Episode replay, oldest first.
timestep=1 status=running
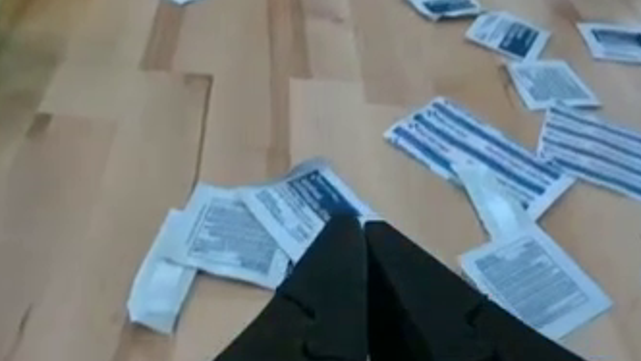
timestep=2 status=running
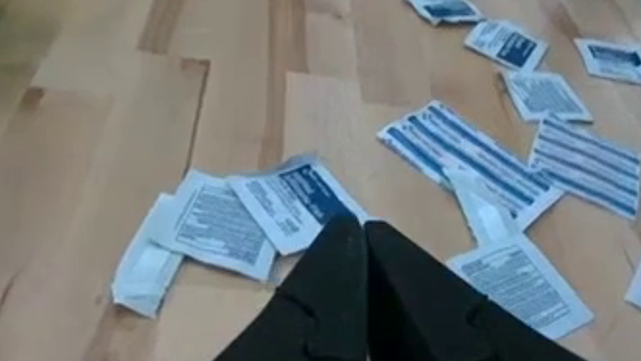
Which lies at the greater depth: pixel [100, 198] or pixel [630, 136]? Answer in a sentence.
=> It's pixel [630, 136].
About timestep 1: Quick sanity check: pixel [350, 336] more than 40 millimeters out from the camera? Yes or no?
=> Yes.
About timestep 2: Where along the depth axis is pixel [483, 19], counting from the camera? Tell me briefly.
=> 450 millimeters or so.
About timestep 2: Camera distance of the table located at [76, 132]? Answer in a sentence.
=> The depth is 295 millimeters.
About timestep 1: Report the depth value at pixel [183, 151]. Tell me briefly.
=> Around 309 millimeters.
